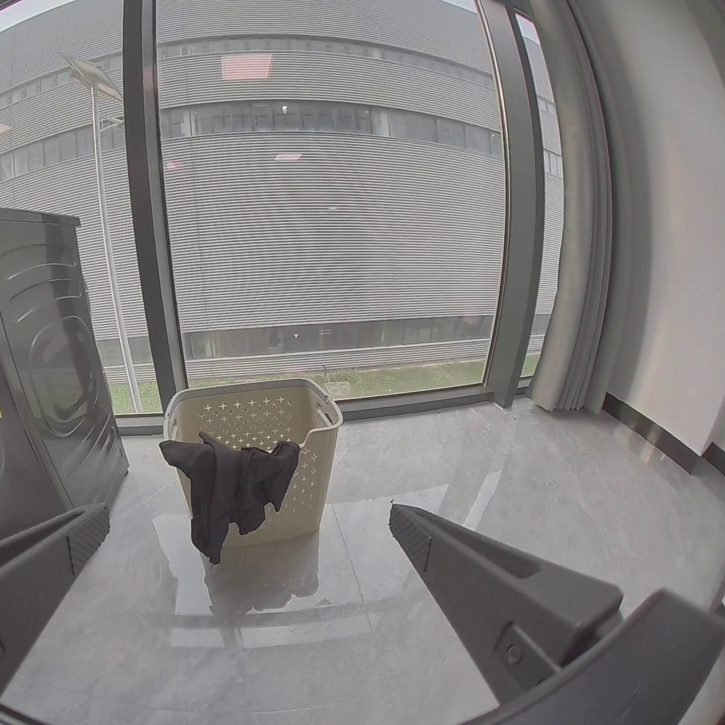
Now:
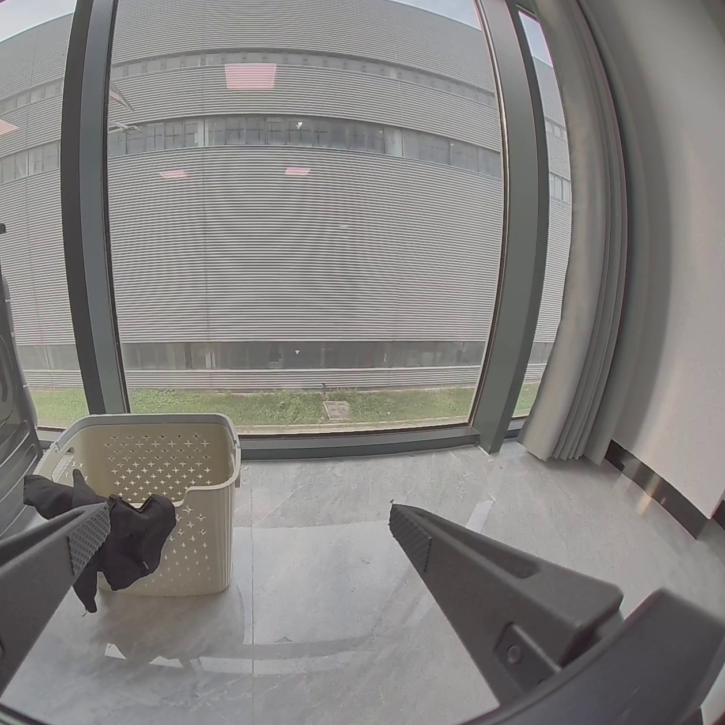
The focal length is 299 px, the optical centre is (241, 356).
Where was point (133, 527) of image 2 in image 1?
[268, 470]
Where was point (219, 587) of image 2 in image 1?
[314, 527]
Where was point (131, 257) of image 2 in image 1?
[189, 248]
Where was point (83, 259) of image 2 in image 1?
[155, 251]
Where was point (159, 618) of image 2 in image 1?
[268, 562]
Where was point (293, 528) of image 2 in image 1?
[357, 476]
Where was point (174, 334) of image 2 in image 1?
[232, 317]
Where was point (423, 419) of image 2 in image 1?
[444, 381]
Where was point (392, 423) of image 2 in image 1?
[419, 385]
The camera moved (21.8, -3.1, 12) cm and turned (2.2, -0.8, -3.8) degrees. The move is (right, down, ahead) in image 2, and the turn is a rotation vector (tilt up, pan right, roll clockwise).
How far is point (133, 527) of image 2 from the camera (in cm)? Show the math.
Match in image 1: (268, 470)
Lens distortion: too large to triangulate
Estimated depth ≈ 41.7 cm
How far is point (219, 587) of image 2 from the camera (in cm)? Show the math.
Match in image 1: (314, 527)
Lens distortion: too large to triangulate
Estimated depth ≈ 56.1 cm
